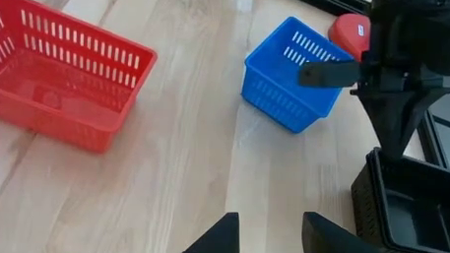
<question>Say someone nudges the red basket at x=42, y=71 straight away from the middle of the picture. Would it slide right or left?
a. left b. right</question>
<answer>a</answer>
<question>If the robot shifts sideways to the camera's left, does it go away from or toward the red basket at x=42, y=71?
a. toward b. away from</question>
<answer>a</answer>
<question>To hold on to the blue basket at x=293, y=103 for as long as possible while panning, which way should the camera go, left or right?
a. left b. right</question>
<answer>b</answer>
